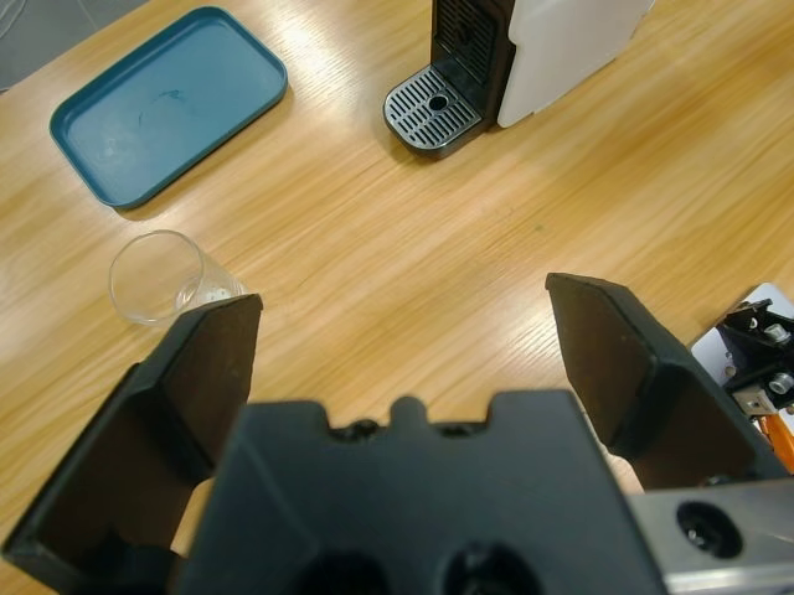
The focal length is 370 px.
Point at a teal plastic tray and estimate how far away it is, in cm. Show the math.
Pixel: (169, 102)
Edges: (76, 173), (255, 39)
Size in the image = sqrt((255 - 76)**2 + (173 - 39)**2) = 224 px
True size ~ 24.2 cm
Depth = focal length * true size / size in the image = 370 * 24.2 / 224 = 40.0 cm
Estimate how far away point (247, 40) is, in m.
0.415
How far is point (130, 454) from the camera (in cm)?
6.9
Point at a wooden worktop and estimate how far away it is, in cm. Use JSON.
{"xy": [410, 260], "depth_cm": 35.8}
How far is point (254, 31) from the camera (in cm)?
42.4
